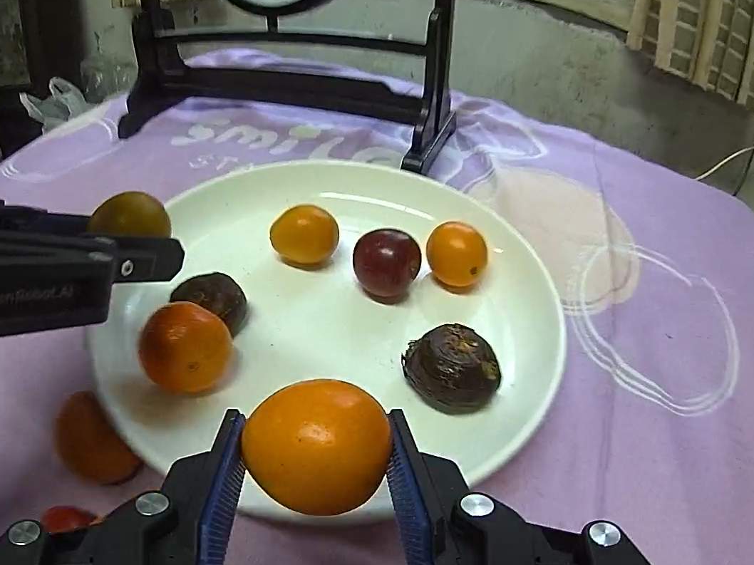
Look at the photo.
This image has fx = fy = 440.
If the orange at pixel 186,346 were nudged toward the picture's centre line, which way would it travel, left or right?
Right.
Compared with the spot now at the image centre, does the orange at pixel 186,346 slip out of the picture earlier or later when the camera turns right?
Earlier.
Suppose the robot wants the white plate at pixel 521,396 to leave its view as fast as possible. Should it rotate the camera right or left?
Left.
